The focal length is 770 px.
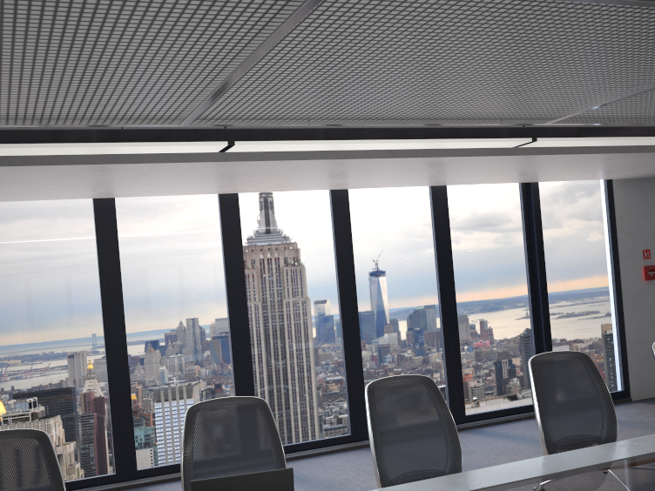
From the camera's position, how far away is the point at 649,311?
9.14m

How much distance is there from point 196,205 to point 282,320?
138 cm

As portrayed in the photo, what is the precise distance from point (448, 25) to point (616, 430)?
10.2 feet

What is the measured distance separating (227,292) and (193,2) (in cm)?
562

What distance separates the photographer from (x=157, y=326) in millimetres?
6913

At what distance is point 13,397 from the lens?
6380 millimetres

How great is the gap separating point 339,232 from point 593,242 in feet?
10.4

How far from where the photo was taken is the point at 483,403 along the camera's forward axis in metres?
8.25

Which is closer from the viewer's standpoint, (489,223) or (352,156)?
(352,156)

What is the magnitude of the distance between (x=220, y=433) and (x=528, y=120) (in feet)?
6.46

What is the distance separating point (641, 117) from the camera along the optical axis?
11.9 feet

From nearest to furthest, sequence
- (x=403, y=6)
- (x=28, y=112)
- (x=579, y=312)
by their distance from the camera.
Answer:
(x=403, y=6), (x=28, y=112), (x=579, y=312)

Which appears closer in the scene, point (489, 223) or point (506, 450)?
point (506, 450)

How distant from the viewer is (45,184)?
18.2ft

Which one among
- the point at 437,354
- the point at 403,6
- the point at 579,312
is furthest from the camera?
the point at 579,312

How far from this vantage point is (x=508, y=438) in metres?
7.50

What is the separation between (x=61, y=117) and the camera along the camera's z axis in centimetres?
262

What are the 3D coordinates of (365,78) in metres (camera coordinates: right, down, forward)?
(0.12, -0.53, 2.47)

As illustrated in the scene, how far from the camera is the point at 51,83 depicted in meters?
2.19

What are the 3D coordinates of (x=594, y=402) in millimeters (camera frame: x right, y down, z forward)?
(1489, 880, 4340)

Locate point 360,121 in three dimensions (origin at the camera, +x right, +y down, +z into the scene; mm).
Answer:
(128, -491, 3098)

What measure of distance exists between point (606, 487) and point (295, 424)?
14.8 ft
